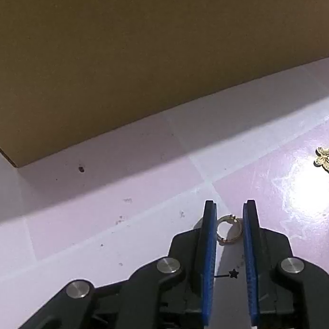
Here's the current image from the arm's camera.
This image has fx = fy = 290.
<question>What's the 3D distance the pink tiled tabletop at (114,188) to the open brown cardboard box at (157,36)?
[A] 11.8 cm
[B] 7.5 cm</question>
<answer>[B] 7.5 cm</answer>
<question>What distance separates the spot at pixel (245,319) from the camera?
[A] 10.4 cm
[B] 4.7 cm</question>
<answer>[A] 10.4 cm</answer>
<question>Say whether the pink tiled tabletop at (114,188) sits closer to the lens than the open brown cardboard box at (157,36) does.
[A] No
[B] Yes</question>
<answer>[A] No</answer>
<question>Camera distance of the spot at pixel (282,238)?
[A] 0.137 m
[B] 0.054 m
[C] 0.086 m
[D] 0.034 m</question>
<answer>[C] 0.086 m</answer>
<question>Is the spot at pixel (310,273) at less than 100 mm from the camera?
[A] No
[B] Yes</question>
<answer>[B] Yes</answer>
